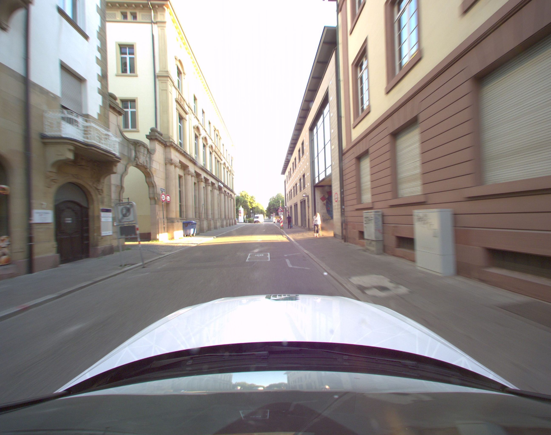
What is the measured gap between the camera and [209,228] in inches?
1012

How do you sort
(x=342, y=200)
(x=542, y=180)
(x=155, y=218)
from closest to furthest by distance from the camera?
(x=542, y=180) < (x=342, y=200) < (x=155, y=218)

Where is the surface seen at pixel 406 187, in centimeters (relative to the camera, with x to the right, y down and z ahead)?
(400, -89, 649)

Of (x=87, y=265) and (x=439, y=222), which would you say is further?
(x=87, y=265)

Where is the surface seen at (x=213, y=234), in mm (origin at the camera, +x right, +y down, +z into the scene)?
(-6599, 1810, 20512)

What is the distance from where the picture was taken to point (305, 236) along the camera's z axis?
14924 millimetres

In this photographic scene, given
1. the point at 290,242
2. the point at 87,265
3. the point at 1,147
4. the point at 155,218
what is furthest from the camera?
the point at 155,218

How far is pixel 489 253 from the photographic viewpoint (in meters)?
4.01

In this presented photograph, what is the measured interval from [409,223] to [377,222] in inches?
53.4

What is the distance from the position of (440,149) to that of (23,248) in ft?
38.3

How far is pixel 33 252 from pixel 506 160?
11968mm

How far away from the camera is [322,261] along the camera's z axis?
23.1 feet

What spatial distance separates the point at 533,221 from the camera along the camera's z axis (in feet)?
10.6

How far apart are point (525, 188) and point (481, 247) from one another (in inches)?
50.0

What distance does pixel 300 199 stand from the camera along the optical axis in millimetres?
25762

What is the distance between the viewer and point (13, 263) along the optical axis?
5.89m

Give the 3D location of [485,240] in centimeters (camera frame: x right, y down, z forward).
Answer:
(394, 45, 394)

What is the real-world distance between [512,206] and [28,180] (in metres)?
11.8

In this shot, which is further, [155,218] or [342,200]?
[155,218]

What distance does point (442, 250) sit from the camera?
181 inches

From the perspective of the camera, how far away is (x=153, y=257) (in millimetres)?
8938

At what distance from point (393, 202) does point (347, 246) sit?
10.0 feet
